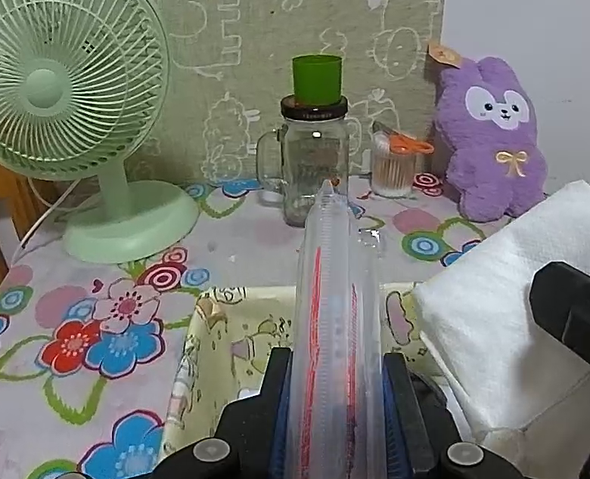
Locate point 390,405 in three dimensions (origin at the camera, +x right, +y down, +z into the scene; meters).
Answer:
(0.019, 0.034, 0.090)

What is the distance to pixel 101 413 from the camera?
1.034 feet

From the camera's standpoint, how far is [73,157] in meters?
0.391

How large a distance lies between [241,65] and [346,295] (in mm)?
526

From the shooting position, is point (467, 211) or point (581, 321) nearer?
point (581, 321)

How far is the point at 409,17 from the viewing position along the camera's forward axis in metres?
0.542

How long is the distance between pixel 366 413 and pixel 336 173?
16.92 inches

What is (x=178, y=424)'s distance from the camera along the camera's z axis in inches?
7.93

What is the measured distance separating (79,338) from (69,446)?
0.119 m

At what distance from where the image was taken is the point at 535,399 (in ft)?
0.368

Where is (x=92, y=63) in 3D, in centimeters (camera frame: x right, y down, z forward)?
(-16.9, -14.4, 34.0)

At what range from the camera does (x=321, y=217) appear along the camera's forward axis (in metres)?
0.118

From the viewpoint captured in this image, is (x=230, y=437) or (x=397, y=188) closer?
(x=230, y=437)

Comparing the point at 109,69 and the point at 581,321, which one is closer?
the point at 581,321

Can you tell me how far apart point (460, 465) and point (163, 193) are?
0.552 metres

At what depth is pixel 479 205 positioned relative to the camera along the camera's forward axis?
0.518 metres

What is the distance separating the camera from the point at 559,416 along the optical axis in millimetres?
106
